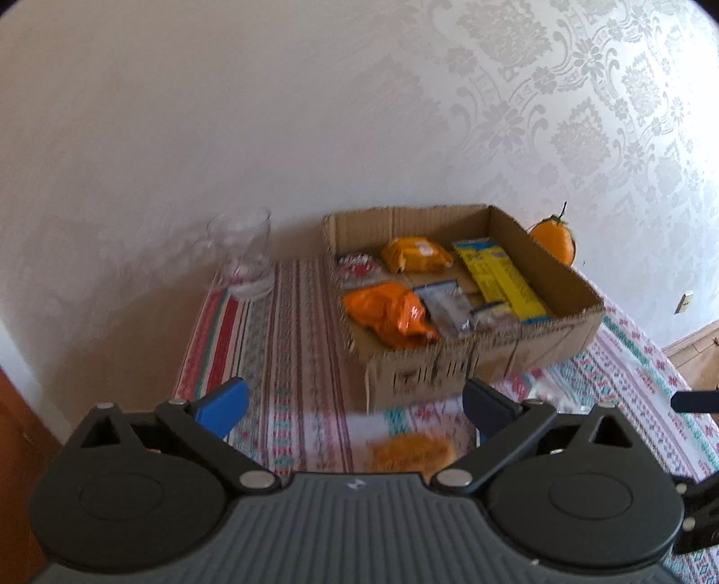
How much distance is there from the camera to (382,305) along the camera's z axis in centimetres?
34.2

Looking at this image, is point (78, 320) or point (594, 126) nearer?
point (594, 126)

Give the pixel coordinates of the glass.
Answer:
(245,252)

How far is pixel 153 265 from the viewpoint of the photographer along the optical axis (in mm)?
432

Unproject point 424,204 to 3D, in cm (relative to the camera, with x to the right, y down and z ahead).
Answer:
(9.8, -13.8, 45.7)

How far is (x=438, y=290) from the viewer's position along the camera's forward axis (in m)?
0.359

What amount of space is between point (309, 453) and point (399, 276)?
0.242 metres

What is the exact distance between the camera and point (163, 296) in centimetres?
46.3

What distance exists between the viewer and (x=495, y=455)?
6.6 centimetres

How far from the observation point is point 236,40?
28.9 cm

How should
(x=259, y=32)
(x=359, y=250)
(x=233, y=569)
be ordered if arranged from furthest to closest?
(x=359, y=250)
(x=259, y=32)
(x=233, y=569)

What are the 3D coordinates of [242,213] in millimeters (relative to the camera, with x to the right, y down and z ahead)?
(-141, -109, 391)

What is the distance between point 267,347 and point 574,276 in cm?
33.5

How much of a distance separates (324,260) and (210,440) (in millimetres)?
408

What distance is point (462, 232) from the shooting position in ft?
1.517

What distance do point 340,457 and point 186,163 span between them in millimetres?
383

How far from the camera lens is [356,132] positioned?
1.265 ft

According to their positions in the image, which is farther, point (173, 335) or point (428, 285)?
point (173, 335)
